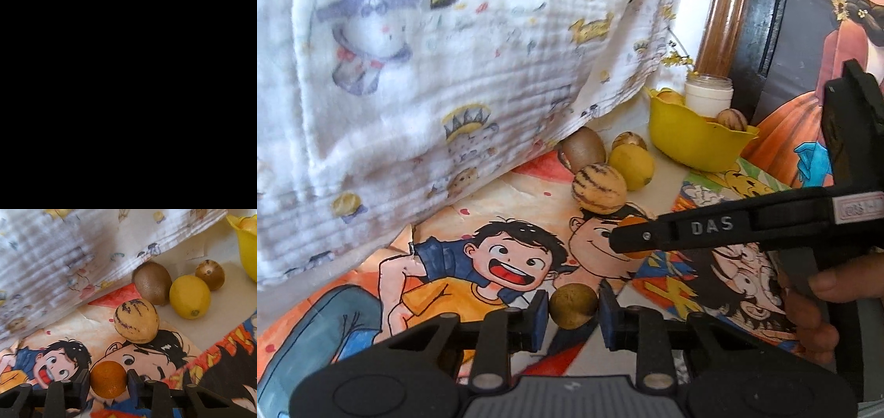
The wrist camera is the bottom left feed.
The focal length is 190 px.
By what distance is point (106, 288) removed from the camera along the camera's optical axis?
0.856 ft

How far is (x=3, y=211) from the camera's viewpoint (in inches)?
4.84

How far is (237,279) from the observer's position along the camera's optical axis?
11.16 inches

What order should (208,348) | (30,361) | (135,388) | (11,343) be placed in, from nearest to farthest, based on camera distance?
(135,388), (208,348), (30,361), (11,343)

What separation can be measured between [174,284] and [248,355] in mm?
125

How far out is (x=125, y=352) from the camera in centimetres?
21.4

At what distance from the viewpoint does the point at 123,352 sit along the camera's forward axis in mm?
215

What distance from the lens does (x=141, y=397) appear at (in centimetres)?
9.4

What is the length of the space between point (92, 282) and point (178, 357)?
0.135 metres

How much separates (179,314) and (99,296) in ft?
0.384

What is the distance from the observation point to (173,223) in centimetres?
23.2

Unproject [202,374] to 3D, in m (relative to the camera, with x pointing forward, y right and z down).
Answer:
(0.171, 0.077, 0.060)

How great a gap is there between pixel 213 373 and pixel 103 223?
193 mm

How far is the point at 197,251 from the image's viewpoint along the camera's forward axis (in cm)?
30.6

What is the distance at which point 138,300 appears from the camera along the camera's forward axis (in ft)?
0.700

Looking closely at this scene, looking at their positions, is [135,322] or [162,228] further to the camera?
[162,228]

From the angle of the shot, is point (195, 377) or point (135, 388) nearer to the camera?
point (135, 388)

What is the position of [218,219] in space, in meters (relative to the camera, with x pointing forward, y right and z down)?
(0.261, 0.156, -0.161)

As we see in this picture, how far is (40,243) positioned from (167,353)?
0.177 metres

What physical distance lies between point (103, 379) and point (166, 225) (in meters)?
0.212

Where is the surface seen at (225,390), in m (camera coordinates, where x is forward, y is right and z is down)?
(0.151, 0.097, 0.071)

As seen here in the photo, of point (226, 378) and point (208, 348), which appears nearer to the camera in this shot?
point (226, 378)

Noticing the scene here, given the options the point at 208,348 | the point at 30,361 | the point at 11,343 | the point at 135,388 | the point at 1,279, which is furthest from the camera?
the point at 11,343
